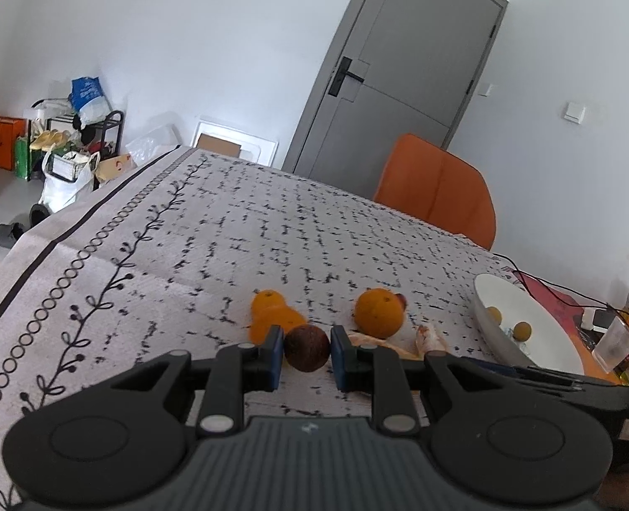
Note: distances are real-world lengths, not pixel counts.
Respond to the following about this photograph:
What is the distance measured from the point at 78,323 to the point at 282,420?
6.33 inches

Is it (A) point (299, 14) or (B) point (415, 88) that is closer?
(A) point (299, 14)

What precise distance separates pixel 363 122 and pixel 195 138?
36.77 inches

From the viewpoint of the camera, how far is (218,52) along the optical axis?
1328 millimetres

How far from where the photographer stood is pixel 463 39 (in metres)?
1.35

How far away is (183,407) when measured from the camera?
7.6 centimetres

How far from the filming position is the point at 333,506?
0.04m

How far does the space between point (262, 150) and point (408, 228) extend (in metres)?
1.32

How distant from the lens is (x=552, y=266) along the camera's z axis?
887 mm

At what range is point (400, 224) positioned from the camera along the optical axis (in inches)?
20.85

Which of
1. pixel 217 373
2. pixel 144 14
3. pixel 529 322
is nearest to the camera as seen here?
pixel 217 373

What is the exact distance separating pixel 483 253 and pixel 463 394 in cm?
61.2

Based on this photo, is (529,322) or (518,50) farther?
(518,50)

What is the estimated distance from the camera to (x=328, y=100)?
5.014ft

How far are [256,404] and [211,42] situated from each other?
68.01 inches

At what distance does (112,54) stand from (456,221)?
75.35 inches

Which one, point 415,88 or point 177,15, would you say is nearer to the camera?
point 177,15

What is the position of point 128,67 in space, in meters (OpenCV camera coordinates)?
(-1.033, -1.055, 1.274)

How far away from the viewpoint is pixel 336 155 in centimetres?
169.9

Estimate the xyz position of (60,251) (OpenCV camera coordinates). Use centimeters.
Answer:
(-19.3, -0.3, 17.8)

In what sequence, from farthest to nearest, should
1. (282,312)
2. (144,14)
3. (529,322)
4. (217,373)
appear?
(144,14), (529,322), (282,312), (217,373)

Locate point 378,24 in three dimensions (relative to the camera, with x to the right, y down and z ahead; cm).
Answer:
(34.9, -123.7, 130.8)

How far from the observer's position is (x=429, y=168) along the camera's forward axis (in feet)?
2.73
